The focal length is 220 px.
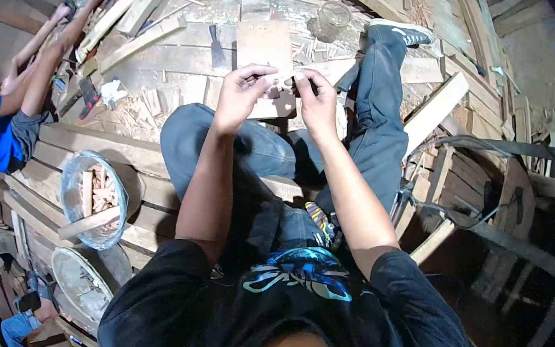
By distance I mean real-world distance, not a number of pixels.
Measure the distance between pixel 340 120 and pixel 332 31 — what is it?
0.34 meters

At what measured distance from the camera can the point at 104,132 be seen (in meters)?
0.63

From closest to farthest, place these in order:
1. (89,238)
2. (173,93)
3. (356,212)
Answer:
(356,212)
(89,238)
(173,93)

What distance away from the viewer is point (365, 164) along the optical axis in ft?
1.59

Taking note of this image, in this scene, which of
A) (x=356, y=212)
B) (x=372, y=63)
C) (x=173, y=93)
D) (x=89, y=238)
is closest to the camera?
(x=356, y=212)

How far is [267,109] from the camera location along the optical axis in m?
0.51

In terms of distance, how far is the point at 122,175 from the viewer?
1.672ft

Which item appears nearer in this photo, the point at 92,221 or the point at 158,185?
the point at 92,221

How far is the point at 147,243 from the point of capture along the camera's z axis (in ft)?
1.90

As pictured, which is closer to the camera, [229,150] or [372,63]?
[229,150]

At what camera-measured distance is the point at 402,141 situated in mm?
493

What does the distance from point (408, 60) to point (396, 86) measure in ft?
0.95

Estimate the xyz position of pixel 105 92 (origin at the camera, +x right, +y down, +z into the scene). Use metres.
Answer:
(-0.663, -0.327, 0.599)

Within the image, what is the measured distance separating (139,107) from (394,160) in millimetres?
816

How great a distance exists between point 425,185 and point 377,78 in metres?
0.46

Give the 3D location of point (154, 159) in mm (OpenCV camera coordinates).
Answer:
(-345, -41, 538)

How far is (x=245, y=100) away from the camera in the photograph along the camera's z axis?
325 mm

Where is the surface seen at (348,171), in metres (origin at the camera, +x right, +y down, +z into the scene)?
(0.119, -0.005, 0.348)

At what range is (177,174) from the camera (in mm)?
406

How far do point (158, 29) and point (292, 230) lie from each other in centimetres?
84.9

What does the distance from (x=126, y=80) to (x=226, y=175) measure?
0.64 metres

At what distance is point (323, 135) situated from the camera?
340 millimetres

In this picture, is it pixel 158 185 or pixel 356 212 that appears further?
pixel 158 185
